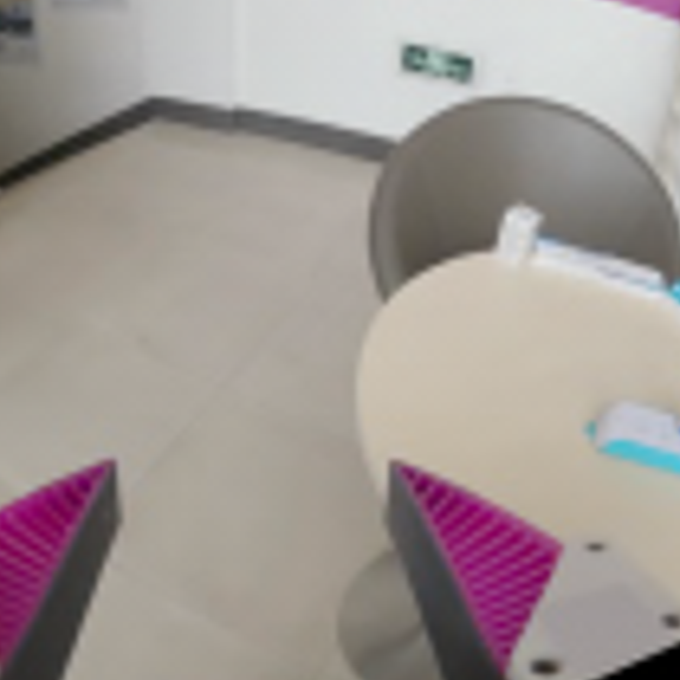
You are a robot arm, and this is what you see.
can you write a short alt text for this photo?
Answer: a gripper with pink ridged fingers reaches toward a round table with a few white and blue items on it, next to a grey chair.
Camera-to-grey rounded chair seen at x=521, y=184 range? Round it.
Answer: 1.4 m.
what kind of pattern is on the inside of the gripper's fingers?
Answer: ridged parallel stripes
distance from camera to point x=340, y=268? Round it.
Answer: 2.1 m.
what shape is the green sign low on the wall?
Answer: a wide rectangle
Identify the one closer to the camera: the light floor seen at x=184, y=314 or the round white table seen at x=540, y=398.
Answer: The round white table.
